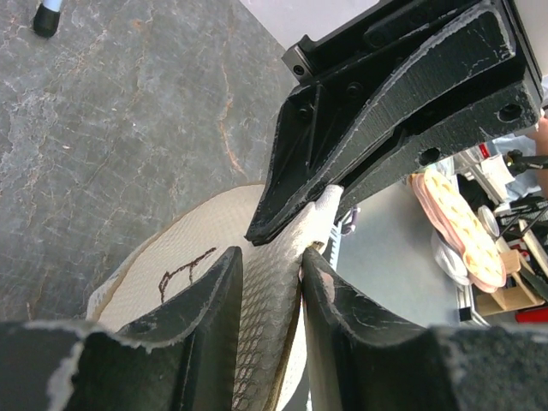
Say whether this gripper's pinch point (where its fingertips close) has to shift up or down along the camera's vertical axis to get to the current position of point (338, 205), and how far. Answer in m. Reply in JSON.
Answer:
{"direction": "up", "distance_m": 0.019}

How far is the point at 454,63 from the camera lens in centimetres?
13.2

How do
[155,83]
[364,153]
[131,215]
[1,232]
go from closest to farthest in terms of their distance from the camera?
[364,153]
[1,232]
[131,215]
[155,83]

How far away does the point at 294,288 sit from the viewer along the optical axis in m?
0.132

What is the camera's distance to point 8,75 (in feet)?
1.061

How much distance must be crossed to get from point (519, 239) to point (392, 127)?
3384 mm

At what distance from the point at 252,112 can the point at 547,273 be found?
10.671ft

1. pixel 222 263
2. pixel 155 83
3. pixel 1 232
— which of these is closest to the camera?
pixel 222 263

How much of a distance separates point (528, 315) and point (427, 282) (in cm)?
351.9

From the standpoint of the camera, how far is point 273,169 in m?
0.170

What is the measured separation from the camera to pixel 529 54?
139 mm

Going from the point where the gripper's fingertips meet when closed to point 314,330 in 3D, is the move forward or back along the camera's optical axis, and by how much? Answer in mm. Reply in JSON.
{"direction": "back", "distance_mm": 50}

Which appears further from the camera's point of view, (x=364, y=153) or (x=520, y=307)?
(x=520, y=307)

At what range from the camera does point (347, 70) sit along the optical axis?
16.2 cm

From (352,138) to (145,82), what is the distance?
357 millimetres

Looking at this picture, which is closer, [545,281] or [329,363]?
[329,363]

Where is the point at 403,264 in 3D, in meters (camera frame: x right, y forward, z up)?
(0.242, 0.687, -0.109)

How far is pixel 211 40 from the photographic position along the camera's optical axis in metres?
0.551

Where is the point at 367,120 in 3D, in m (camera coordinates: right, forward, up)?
(0.036, 0.143, 0.033)

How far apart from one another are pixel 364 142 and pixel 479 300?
3.504 m

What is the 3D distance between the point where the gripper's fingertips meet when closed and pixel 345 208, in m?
0.039

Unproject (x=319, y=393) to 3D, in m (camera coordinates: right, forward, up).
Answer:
(0.011, 0.090, -0.046)

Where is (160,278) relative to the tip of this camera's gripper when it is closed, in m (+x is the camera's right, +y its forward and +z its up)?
(-0.060, 0.052, -0.021)

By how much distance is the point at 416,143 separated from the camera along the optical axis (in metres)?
0.152

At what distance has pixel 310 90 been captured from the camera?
0.176m

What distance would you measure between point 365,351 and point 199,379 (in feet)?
0.110
